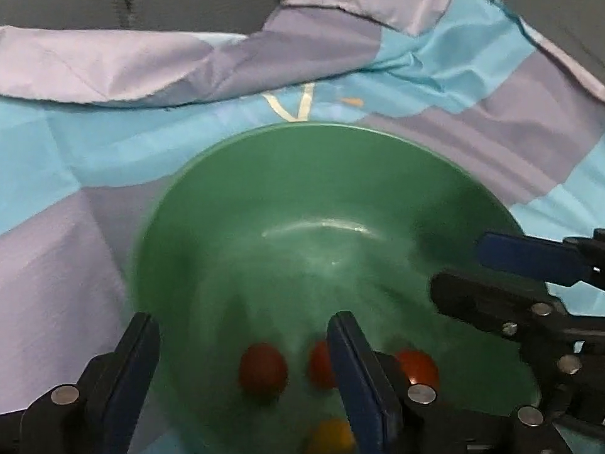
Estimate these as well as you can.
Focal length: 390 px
the small red tomato near [261, 366] width:
2.4 centimetres.
depth at the small red tomato near [261, 366]:
18.2 centimetres.
the green bowl depth value:
25.5 centimetres.
